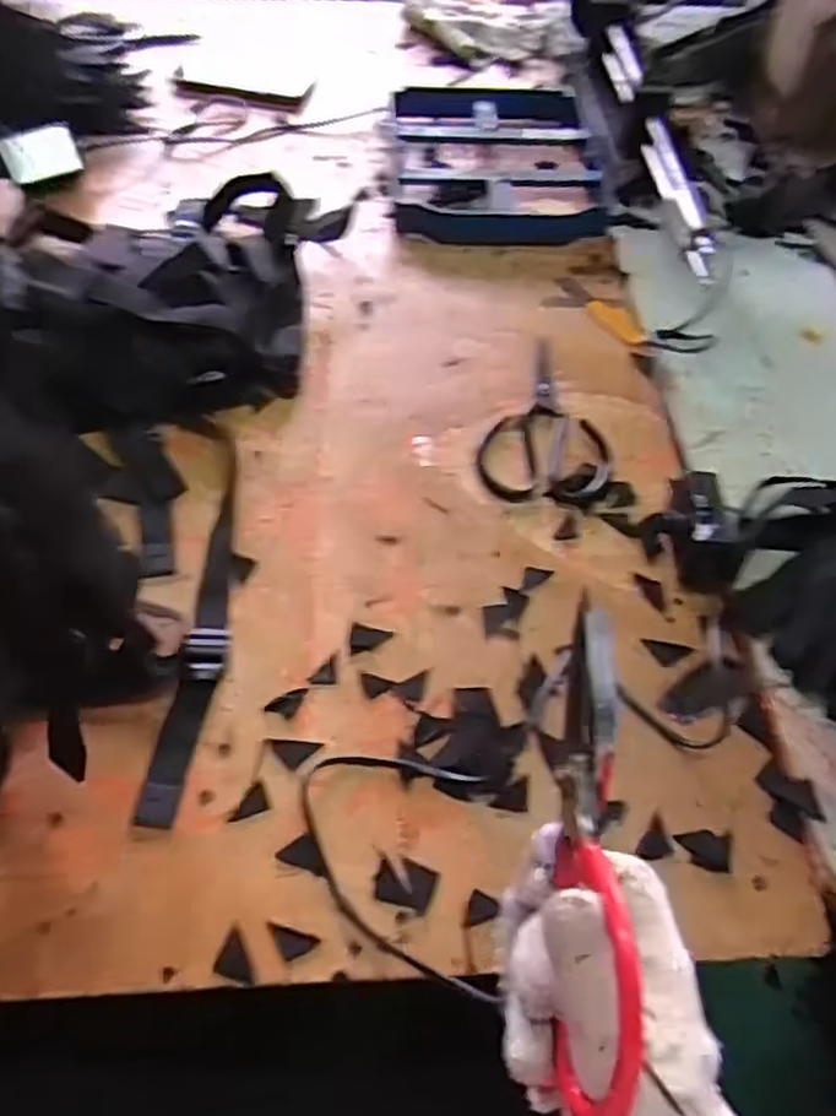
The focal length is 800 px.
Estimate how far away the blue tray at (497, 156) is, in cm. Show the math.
Opposite edges: (388, 168), (600, 170)
True span parallel to the image plane ≈ 22.3 cm
Apparent span = √((600 − 388)² + (170 − 168)²) = 212 px
Distance = focal length × true span ÷ apparent span = 800 × 22.3 ÷ 212 = 84.2 cm
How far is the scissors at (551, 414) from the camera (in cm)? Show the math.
Opposite edges: (543, 339), (543, 496)
True span parallel to the image plane ≈ 12.9 cm
Apparent span = 496 − 339 = 157 px
Distance = focal length × true span ÷ apparent span = 800 × 12.9 ÷ 157 = 65.7 cm
